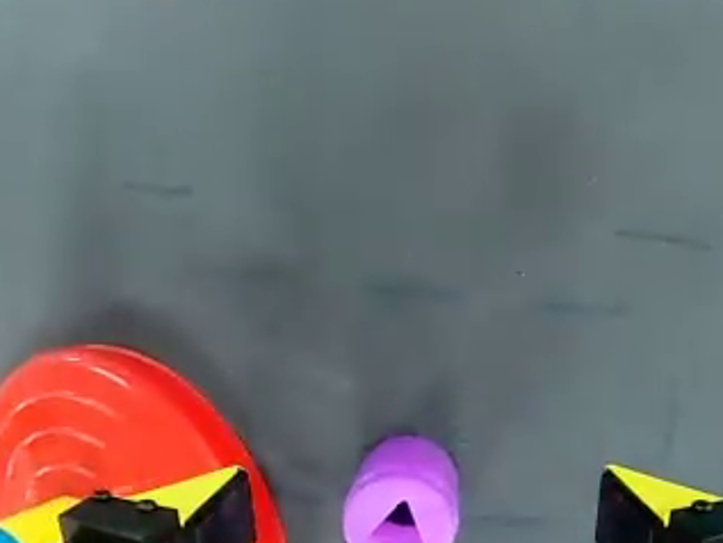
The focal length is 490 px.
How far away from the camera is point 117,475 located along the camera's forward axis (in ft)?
0.521

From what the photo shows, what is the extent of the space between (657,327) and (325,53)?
18.3cm

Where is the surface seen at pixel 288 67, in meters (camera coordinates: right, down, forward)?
(-0.036, -0.092, 0.204)

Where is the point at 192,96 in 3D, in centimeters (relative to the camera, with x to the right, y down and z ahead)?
(-8.2, -8.3, 20.9)

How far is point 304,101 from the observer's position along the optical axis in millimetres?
199

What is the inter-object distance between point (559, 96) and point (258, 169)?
129mm

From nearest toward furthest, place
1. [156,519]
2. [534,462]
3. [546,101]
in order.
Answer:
[156,519], [534,462], [546,101]

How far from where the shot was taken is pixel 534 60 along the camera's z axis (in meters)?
0.188

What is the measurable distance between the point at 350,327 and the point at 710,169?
0.168m

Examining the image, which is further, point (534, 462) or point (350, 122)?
point (350, 122)

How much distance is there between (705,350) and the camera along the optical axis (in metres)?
0.154

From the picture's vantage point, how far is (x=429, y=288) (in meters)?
0.176

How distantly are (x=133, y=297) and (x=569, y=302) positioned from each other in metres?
0.179

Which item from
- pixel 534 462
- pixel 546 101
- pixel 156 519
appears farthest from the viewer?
pixel 546 101

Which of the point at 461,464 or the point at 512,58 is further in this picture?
the point at 512,58

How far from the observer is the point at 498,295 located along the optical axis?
171 mm

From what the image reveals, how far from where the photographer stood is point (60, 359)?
0.574 feet

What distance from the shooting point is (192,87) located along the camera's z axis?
211 millimetres

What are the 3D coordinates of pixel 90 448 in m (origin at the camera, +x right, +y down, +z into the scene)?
(-0.112, 0.067, 0.163)

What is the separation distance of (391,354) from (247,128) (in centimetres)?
11.4

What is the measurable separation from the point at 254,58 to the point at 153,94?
5.4 centimetres

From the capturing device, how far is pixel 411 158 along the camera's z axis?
18.6cm
